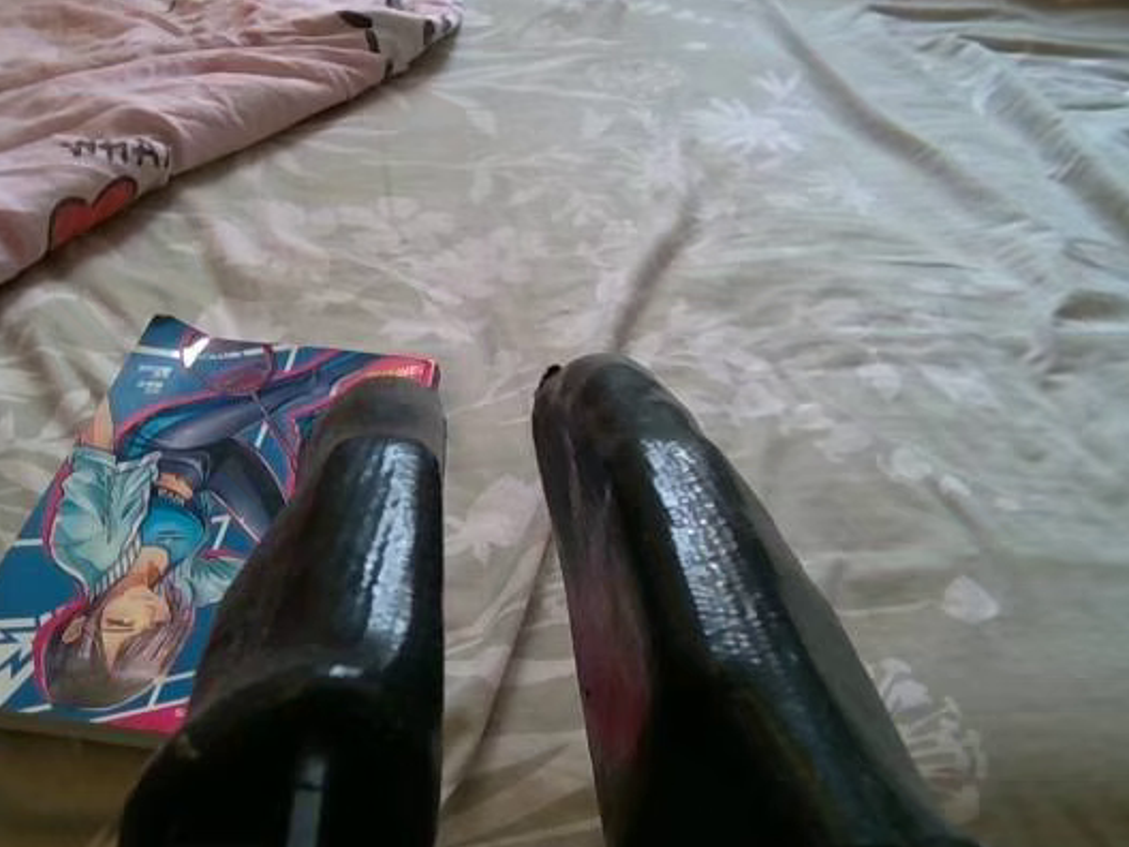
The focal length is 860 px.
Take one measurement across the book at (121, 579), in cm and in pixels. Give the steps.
Actual span ≈ 21.3 cm
Endpoints: (9, 729), (298, 346)
Apparent span = √((298 - 9)² + (729 - 346)²) = 480 px
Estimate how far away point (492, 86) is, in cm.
70.1
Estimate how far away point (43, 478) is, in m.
0.373
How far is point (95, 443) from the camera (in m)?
0.375
